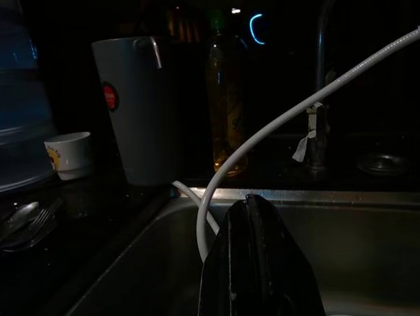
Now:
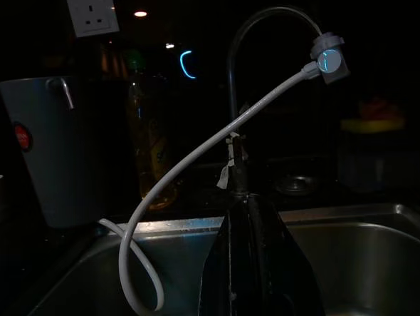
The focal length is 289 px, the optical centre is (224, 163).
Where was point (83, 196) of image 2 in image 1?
[160, 158]
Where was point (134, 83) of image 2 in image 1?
[215, 45]
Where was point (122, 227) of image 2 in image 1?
[194, 191]
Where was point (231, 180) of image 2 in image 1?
[308, 152]
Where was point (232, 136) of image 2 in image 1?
[315, 106]
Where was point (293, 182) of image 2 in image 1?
[378, 161]
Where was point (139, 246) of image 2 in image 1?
[210, 211]
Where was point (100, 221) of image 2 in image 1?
[173, 183]
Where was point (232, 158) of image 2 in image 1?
[313, 130]
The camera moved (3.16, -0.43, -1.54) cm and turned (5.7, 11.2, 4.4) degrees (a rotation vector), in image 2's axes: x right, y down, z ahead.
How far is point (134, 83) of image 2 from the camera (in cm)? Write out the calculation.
Match in image 1: (215, 45)
Lens distortion: small
With the camera's turn undone = (215, 45) rotated by (-5.7, -11.2, -4.4) degrees = (151, 78)
Shift in x = 151 - 134 = 17 px
Pixels from centre = 151 - 224 = -73 px
Depth = (focal length * move right - pixels from centre * move ahead) / shift = (289 * 3.16 - (-73) * (-1.54)) / 17 = (913.24 - 112.42) / 17 = 800.82 / 17 = 47.1 cm
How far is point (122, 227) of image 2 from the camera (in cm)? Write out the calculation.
Match in image 1: (194, 191)
Lens distortion: small
With the camera's turn undone = (194, 191) rotated by (-5.7, -11.2, -4.4) degrees = (138, 227)
Shift in x = 138 - 122 = 16 px
Pixels from centre = 138 - 224 = -86 px
Depth = (focal length * move right - pixels from centre * move ahead) / shift = (289 * 3.16 - (-86) * (-1.54)) / 16 = (913.24 - 132.44) / 16 = 780.8 / 16 = 48.8 cm
